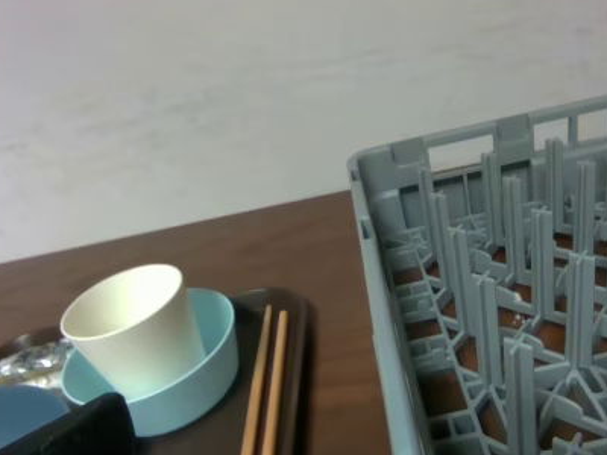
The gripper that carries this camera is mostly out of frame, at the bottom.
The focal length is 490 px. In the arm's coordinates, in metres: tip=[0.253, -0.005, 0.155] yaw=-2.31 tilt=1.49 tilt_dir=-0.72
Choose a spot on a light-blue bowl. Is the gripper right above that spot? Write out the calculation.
Light-blue bowl: pixel (163, 410)
Where the gripper would land: below the picture
Offset right in the picture ~ -0.163 m
Offset up in the picture ~ 0.158 m
Picture right, in the arm's axes = (cos(yaw), sin(yaw)) = (cos(-2.31), sin(-2.31)) = (-0.674, -0.739)
Picture up, in the arm's axes = (-sin(yaw), cos(yaw)) = (0.739, -0.674)
Move = offset right * picture right + offset up * picture up = -0.163 * (-0.674, -0.739) + 0.158 * (0.739, -0.674) = (0.227, 0.014) m
Goal = tip + move = (0.253, -0.005) + (0.227, 0.014) = (0.480, 0.009) m
Length of the move = sqrt(0.227**2 + 0.014**2) = 0.227 m
Lined up (within 0.02 m)? 0.227 >= 0.02, so no
